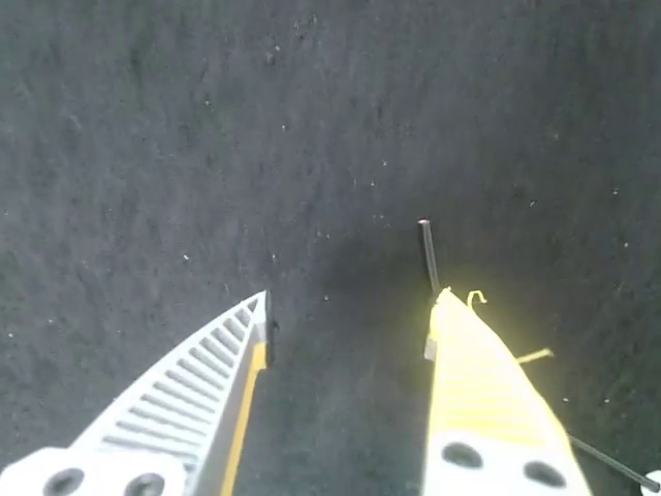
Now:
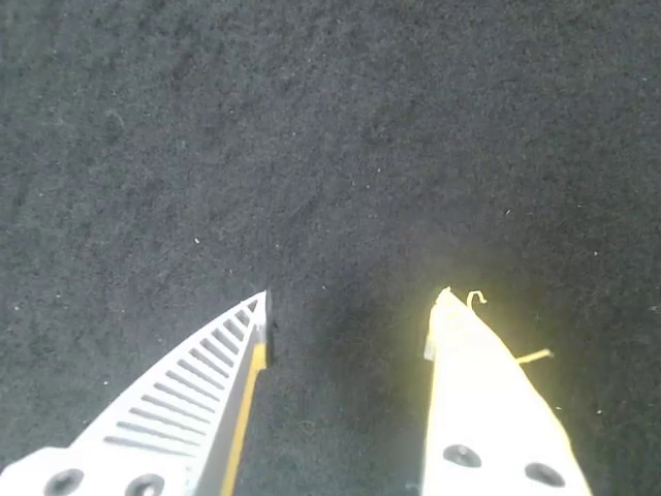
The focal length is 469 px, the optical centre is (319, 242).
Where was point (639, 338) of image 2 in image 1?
[659, 329]
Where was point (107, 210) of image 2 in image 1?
[83, 228]
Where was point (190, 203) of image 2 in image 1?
[172, 214]
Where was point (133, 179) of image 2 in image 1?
[105, 191]
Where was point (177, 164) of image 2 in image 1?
[151, 171]
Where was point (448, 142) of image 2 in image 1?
[466, 123]
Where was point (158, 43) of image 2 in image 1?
[106, 18]
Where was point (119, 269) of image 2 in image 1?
[107, 290]
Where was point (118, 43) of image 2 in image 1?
[57, 22]
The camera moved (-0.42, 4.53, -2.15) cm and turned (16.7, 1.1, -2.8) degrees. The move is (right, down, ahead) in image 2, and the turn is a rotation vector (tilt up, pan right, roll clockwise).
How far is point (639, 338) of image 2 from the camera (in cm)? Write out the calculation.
Match in image 1: (659, 329)
Lens distortion: small
Without the rotation = (659, 329) rotated by (-16.7, -1.1, 2.8) degrees = (673, 499)
Parallax in y = 499 - 338 = 161 px
Pixels from centre = 499 - 242 = 257 px
Depth = (focal length * move down - pixels from centre * move ahead) / parallax = (469 * 4.53 - 257 * (-2.15)) / 161 = (2124.57 - (-552.55)) / 161 = 2677.12 / 161 = 16.6 cm
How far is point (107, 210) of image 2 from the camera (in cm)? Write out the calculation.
Match in image 1: (83, 228)
Lens distortion: small
Without the rotation = (83, 228) rotated by (-16.7, -1.1, 2.8) degrees = (62, 356)
Parallax in y = 356 - 210 = 146 px
Pixels from centre = 356 - 242 = 114 px
Depth = (focal length * move down - pixels from centre * move ahead) / parallax = (469 * 4.53 - 114 * (-2.15)) / 146 = (2124.57 - (-245.1)) / 146 = 2369.67 / 146 = 16.2 cm
